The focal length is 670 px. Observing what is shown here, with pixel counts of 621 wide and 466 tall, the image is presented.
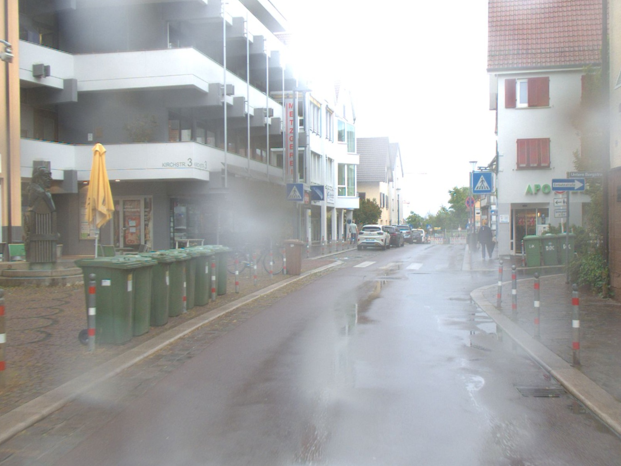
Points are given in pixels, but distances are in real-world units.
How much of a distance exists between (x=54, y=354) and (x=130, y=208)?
21.5m

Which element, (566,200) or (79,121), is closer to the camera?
(566,200)

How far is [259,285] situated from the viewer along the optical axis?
57.2ft

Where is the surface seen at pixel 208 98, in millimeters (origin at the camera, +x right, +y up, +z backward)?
(-4248, 5342, -28073)

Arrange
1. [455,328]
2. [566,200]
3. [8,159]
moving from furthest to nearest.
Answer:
[566,200]
[8,159]
[455,328]

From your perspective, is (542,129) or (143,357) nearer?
(143,357)

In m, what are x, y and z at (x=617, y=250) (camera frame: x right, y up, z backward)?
(6.27, -0.34, -13.40)

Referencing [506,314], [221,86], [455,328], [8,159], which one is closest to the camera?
[455,328]

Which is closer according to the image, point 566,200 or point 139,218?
point 566,200

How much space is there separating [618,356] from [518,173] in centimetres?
2276

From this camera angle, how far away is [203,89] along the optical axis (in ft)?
90.2

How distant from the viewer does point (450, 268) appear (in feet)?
81.9

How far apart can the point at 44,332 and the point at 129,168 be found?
1825 centimetres

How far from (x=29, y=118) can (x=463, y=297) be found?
67.9 ft

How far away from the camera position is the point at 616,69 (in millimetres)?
13560

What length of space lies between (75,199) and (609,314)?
23.8m

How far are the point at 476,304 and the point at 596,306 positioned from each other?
2.45m

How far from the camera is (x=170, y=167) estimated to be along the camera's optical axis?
2674 centimetres

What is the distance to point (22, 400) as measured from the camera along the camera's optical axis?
602 centimetres

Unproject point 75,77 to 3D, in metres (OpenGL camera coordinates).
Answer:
(-9.59, 6.05, -27.69)

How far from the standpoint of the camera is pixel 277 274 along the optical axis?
68.8 ft

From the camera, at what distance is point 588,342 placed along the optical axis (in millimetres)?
8787

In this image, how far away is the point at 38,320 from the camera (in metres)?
10.7
